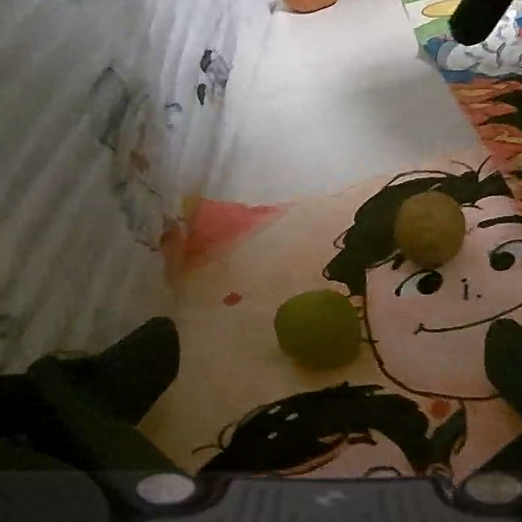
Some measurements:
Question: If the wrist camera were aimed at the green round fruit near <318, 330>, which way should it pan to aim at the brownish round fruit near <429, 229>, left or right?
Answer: Right

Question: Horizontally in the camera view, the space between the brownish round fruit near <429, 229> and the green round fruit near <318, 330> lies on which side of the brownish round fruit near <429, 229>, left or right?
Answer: Left

